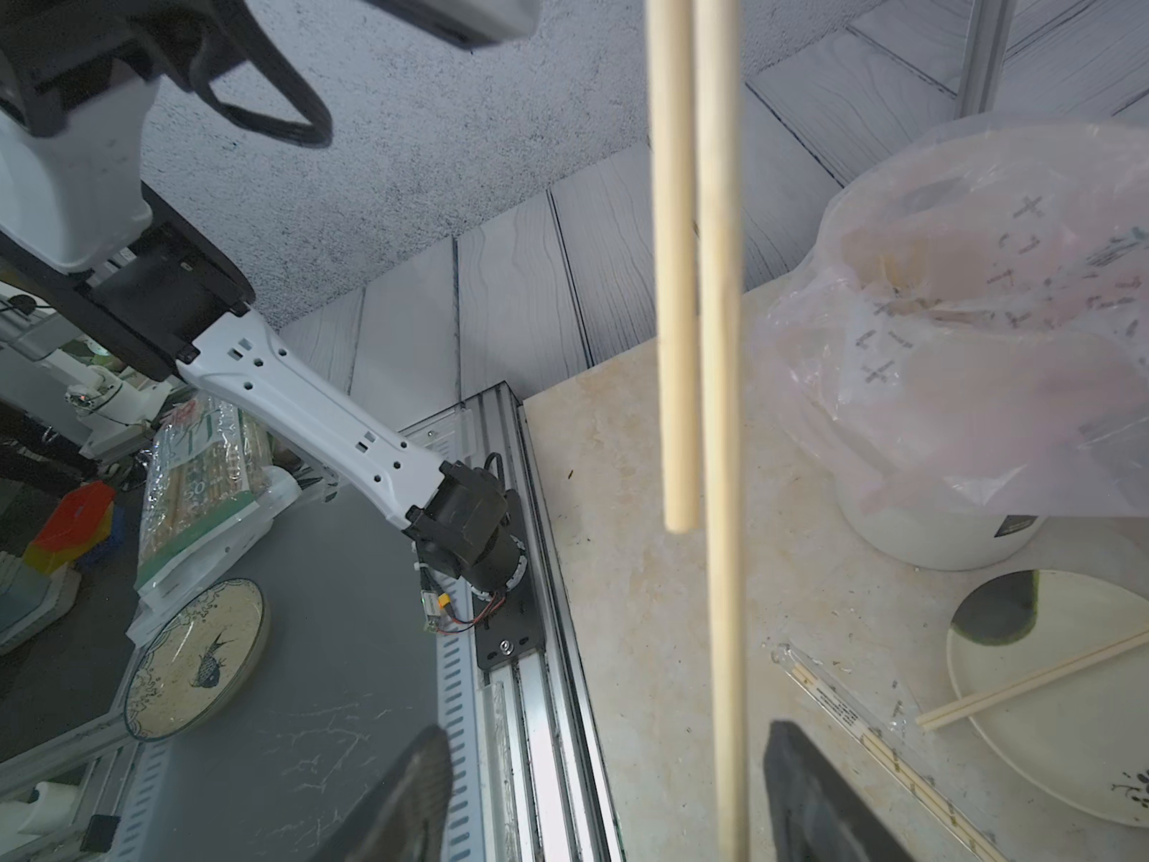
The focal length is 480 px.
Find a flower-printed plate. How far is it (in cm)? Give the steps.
Pixel: (1124, 747)
Edge pixels: (1066, 804), (1136, 594)
Apparent size = √((1136 - 1066)² + (804 - 594)²) = 221 px
Actual size ≈ 14.5 cm
Distance = focal length × actual size / apparent size = 480 × 14.5 / 221 = 31.5 cm
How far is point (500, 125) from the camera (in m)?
0.509
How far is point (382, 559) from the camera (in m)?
0.585
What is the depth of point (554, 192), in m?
0.567
